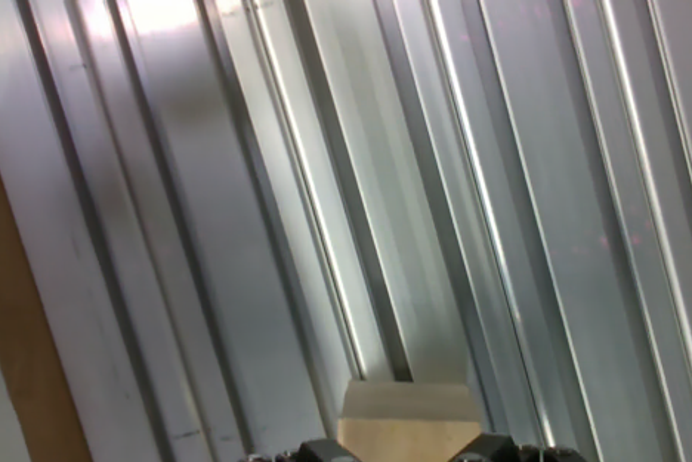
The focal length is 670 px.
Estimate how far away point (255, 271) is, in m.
0.322
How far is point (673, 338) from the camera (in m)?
0.331
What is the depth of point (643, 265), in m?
0.328
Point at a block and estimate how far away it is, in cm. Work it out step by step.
Position in the image: (407, 422)
Opposite edges: (337, 425), (481, 428)
Size in pixels = sqrt((481 - 337)**2 + (428 - 425)**2) = 144 px
Physical size ~ 5.8 cm
Depth = focal length * physical size / size in pixels = 670 * 5.8 / 144 = 27.0 cm
